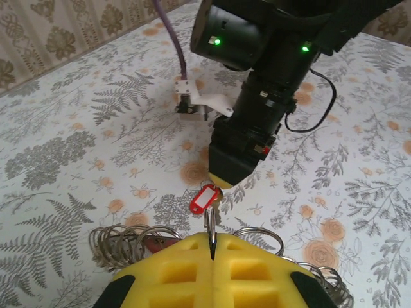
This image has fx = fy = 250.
**Question:** depth from camera for pixel column 270, row 251
**Answer:** I'd say 30.0 cm.

**Question:** What distance separates pixel column 308, row 234 from the camera?
**Answer:** Depth: 31.3 cm.

**Question:** How far away does pixel column 123, row 212 sit from the point where this was shot?
**Answer:** It's roughly 32.7 cm from the lens.

**Question:** Pixel column 123, row 212 and pixel column 355, row 295: distance?
**Answer:** ~28.8 cm

